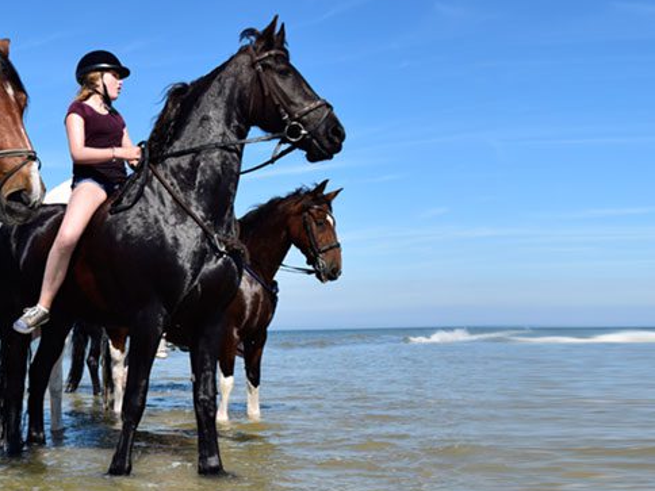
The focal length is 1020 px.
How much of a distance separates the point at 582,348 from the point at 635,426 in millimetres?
29061

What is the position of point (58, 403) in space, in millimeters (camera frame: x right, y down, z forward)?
(-2703, 1590, 10334)

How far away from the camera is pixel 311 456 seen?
7.85m

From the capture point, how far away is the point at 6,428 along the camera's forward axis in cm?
787

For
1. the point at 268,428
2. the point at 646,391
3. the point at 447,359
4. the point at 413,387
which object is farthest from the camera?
the point at 447,359

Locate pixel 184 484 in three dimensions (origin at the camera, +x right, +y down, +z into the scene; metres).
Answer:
(-0.89, 1.49, 6.39)

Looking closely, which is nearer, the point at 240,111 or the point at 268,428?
the point at 240,111

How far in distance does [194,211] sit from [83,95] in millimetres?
1146

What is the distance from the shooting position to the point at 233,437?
29.9 feet

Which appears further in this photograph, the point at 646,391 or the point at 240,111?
the point at 646,391

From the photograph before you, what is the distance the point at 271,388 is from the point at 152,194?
1019cm

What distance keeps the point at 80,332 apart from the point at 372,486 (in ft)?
22.2

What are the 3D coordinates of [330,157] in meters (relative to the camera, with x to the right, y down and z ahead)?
(0.02, -0.56, 6.46)

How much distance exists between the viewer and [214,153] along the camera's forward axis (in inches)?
258

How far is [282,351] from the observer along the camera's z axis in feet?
123

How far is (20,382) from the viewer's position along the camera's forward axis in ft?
25.9

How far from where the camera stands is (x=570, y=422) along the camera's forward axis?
992 centimetres

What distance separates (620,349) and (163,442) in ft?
92.2

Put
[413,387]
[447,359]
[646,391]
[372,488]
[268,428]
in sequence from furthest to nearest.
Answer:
1. [447,359]
2. [413,387]
3. [646,391]
4. [268,428]
5. [372,488]

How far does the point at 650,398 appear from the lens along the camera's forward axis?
12.5 meters

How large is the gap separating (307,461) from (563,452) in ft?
6.46

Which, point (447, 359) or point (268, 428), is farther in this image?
point (447, 359)

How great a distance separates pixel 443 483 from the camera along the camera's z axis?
21.6 ft
